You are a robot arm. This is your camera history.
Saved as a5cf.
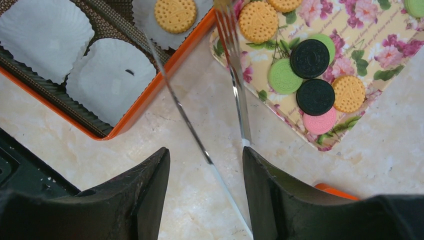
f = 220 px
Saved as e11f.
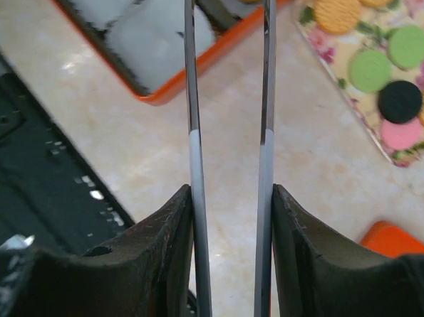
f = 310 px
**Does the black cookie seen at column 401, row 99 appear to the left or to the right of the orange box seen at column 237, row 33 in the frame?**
Right

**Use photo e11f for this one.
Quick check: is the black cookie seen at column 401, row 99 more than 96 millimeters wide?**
No

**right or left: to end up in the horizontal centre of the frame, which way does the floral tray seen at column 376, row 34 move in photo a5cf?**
Left

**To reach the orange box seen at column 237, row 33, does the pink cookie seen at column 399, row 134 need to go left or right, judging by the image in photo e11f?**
Left

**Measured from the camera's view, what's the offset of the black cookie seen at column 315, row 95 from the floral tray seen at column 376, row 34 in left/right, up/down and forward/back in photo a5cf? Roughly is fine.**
89 millimeters to the left, 83 millimeters down and 17 millimeters back

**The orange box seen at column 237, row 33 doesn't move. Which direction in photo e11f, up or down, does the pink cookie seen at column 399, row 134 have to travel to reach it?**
Up

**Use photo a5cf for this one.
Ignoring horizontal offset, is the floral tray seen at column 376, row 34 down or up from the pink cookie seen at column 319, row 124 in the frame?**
Up

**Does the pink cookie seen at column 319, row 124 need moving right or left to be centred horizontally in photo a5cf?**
Left

